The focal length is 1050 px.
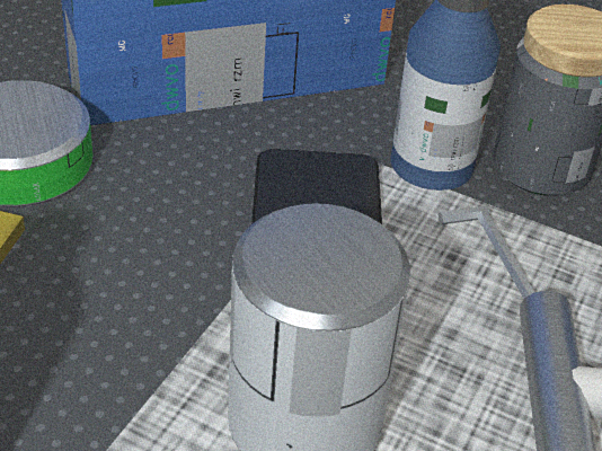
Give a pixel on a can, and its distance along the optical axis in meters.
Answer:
(16, 143), 0.597 meters

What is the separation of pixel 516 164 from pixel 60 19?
0.35 m

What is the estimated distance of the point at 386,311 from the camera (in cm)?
41.9

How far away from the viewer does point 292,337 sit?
0.42m

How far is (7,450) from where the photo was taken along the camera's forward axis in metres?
0.49

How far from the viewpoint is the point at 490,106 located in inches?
28.16

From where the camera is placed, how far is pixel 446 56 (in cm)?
58.2

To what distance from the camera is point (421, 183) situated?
2.108ft

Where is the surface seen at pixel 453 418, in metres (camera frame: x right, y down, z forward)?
(0.075, 0.094, 0.515)

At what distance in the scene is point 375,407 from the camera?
0.46 m

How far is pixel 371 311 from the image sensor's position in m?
0.41

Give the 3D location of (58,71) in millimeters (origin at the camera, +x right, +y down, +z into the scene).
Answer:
(-164, -104, 713)

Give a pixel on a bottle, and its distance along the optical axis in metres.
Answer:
(446,83), 0.592 metres

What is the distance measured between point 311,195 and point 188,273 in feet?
0.30
